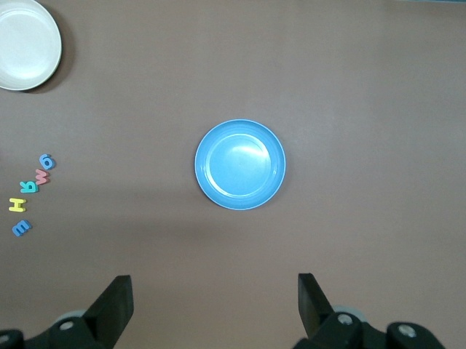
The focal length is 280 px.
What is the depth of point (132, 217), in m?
0.643
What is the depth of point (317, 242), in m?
0.642
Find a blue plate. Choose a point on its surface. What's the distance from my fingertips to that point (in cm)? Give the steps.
Where the fingertips would meet: at (216, 278), depth ≈ 16.4 cm
Blue plate: at (240, 163), depth ≈ 63.0 cm
Forward = object depth − fingertip depth = 63.0 − 16.4 = 46.6 cm
Right of the fingertips ≈ 2.4 cm
Down from the fingertips ≈ -8.8 cm
Straight-line distance = √(forward² + right² + down²) = √(46.6² + 2.4² + (-8.8)²) = 47.5 cm
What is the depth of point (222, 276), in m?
0.651
